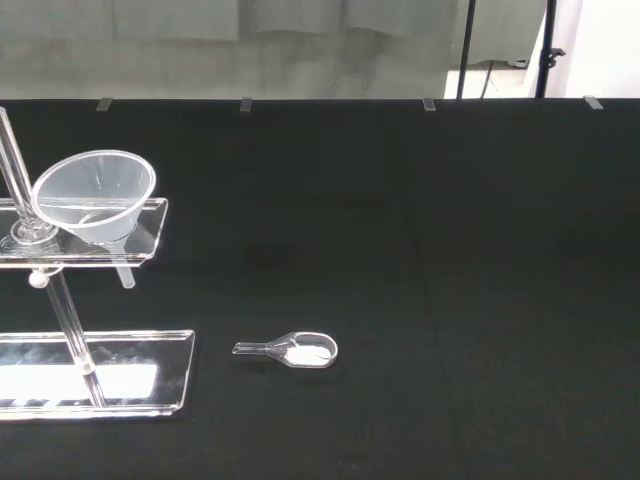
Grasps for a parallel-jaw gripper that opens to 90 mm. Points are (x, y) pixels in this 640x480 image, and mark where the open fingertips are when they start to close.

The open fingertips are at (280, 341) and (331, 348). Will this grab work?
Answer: No

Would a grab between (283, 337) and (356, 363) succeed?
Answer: No

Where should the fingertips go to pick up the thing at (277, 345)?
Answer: [[303, 365], [308, 326]]

